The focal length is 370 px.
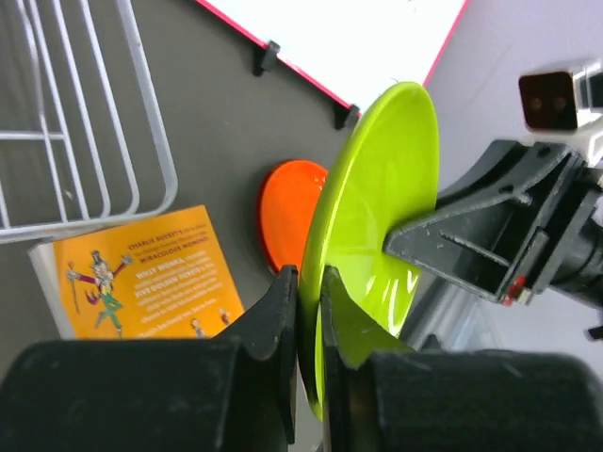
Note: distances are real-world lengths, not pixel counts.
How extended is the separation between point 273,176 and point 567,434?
0.35 m

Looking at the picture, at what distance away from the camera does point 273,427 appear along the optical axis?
0.07 meters

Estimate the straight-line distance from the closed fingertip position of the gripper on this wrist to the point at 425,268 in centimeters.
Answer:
9.9

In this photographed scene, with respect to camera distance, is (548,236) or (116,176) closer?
(548,236)

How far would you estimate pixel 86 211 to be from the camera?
26.0cm

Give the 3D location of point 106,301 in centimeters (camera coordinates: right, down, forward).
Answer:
(-13.2, 5.0, 24.1)

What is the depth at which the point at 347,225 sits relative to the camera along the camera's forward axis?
17.7cm

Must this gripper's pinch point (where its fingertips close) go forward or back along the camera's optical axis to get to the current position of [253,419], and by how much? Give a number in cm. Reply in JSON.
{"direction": "back", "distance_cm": 9.3}

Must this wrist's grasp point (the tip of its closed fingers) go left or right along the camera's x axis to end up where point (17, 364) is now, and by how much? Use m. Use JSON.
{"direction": "left", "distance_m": 0.027}

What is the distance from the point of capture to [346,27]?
0.45 metres

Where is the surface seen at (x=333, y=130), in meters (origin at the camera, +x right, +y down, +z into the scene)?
(0.037, -0.133, 0.509)

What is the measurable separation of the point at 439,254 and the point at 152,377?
20.8 centimetres

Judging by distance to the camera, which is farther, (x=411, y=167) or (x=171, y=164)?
(x=171, y=164)

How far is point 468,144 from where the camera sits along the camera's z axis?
62.7 centimetres

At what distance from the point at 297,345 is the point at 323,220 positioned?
0.126 ft

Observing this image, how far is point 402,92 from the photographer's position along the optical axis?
145 millimetres

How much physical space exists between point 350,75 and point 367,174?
13.71 inches

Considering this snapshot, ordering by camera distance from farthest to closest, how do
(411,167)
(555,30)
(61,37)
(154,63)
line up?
(555,30), (154,63), (61,37), (411,167)

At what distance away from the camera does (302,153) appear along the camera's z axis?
449mm

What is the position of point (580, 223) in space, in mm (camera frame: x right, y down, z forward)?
(158, -2, 209)

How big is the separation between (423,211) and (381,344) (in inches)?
6.35

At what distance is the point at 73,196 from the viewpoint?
0.841 ft

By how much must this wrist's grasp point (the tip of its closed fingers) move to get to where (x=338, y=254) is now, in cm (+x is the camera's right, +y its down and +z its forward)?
(1.4, -0.6, 2.5)

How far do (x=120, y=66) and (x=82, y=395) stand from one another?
1.114 feet

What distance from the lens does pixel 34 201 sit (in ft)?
0.79

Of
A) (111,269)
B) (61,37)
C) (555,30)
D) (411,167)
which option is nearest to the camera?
(411,167)

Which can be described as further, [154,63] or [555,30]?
[555,30]
